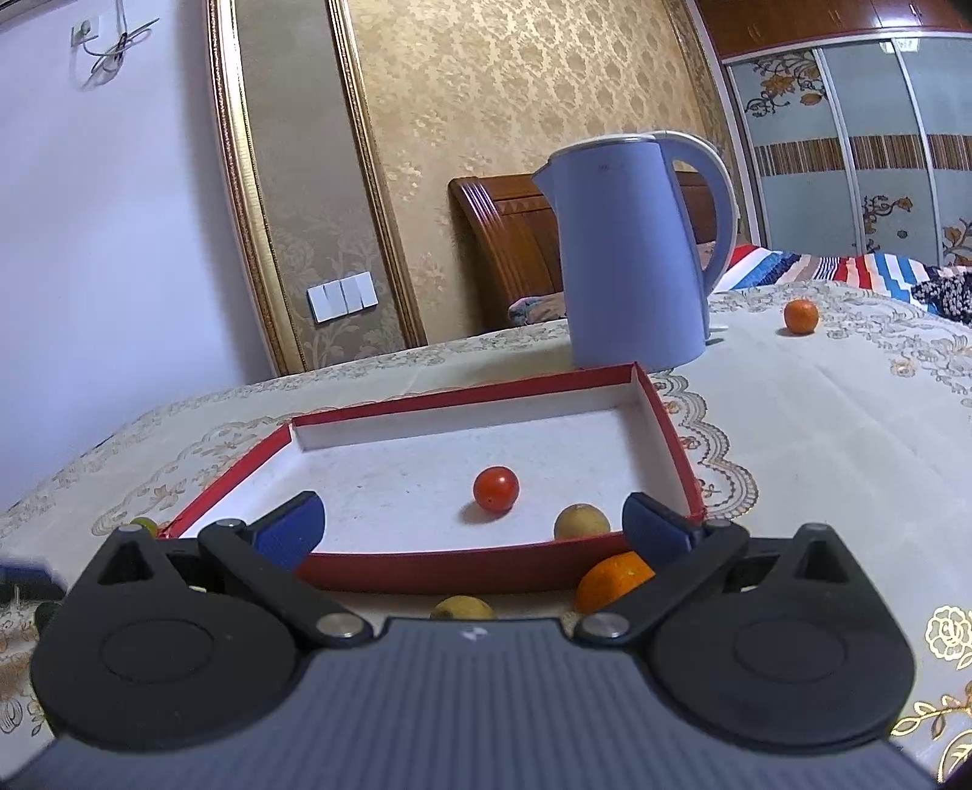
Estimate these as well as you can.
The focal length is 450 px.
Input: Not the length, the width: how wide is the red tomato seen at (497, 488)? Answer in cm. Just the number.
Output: 3
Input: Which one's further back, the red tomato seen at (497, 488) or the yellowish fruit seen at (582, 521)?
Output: red tomato
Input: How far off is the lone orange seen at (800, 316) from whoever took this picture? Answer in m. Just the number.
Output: 0.40
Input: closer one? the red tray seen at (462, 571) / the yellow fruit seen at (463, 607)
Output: yellow fruit
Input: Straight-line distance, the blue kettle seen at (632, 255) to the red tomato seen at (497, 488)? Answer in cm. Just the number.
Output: 27
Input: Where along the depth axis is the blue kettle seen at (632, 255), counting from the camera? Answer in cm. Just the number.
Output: 40
